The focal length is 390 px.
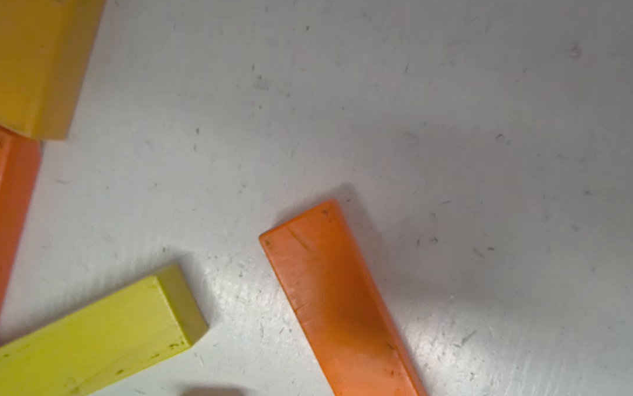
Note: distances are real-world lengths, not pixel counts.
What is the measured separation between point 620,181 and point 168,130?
16.1 cm

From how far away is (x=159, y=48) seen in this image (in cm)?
14.3

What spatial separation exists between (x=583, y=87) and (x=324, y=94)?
8.9cm

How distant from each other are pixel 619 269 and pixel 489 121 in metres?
0.069

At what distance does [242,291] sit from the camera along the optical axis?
0.495 ft

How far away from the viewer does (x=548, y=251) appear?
0.136 meters

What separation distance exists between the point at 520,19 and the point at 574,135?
0.042 metres

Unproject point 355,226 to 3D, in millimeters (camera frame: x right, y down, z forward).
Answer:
(15, 10, 143)

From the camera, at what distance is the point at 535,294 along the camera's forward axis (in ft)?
0.455

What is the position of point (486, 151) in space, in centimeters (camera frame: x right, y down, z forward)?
(6.0, -1.5, 13.4)

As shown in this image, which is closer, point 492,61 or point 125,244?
point 492,61

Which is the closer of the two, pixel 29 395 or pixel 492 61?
pixel 492 61

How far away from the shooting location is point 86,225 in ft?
0.505

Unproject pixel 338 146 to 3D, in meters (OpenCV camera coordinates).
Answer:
(0.009, -0.017, 0.140)

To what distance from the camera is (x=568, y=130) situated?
13.0 centimetres

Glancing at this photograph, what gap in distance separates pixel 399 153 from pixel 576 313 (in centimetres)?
8.5

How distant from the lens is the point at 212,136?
144 mm

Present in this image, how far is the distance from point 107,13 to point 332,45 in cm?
8.0

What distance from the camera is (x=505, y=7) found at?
12.8 centimetres

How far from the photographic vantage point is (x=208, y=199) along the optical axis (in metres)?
0.147
